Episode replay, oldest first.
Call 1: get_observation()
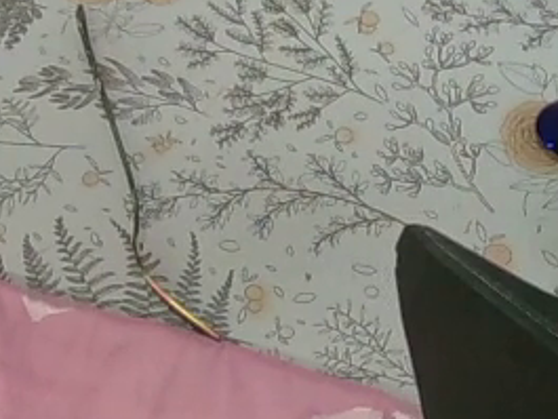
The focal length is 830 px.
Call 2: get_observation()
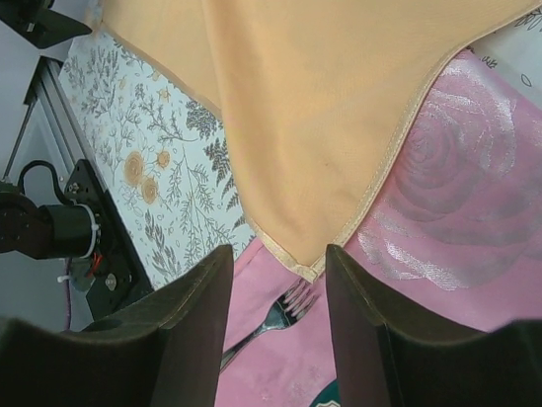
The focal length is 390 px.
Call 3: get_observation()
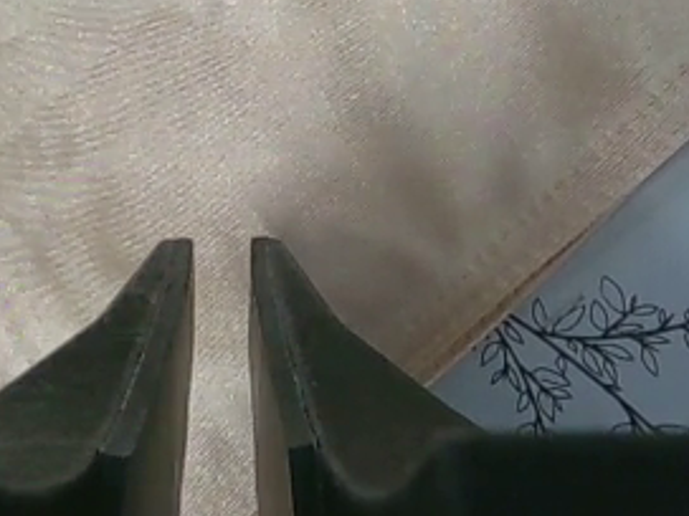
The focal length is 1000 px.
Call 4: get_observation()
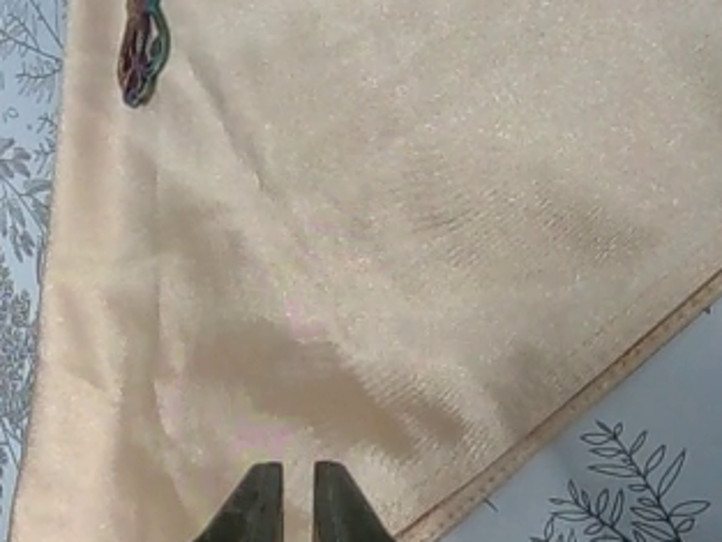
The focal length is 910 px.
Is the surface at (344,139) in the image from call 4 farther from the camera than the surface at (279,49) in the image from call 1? no
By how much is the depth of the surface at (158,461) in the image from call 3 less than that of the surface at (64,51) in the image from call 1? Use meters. 0.361 m
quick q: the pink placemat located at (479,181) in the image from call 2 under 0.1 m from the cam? no
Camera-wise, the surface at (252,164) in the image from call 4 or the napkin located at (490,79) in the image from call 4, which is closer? the napkin located at (490,79) in the image from call 4
